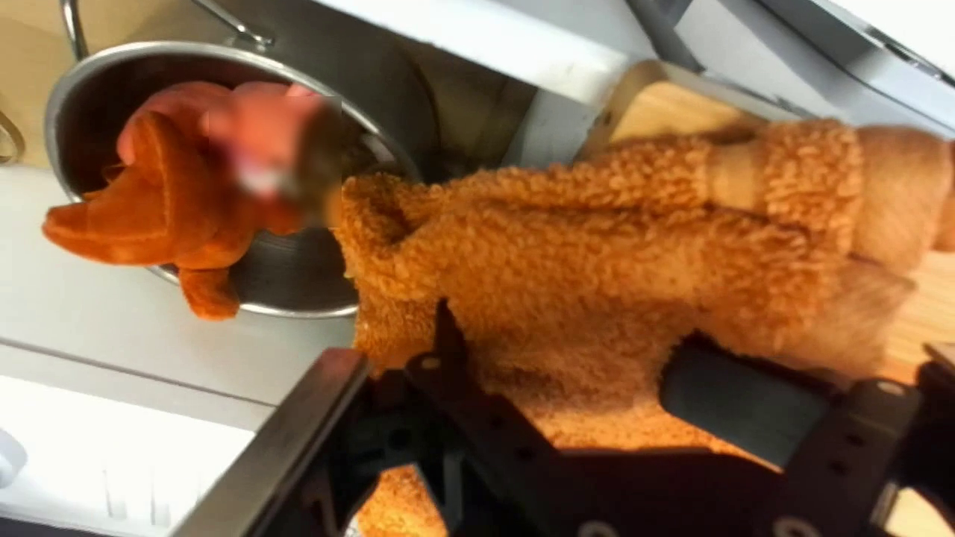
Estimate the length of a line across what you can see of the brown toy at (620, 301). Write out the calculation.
True size ≈ 12.3 cm
Opposite edges: (356, 331), (905, 270)
Size in the image = sqrt((905 - 356)^2 + (331 - 270)^2) = 552 px
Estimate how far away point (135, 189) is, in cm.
16.5
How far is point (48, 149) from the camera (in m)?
0.169
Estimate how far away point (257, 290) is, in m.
0.219
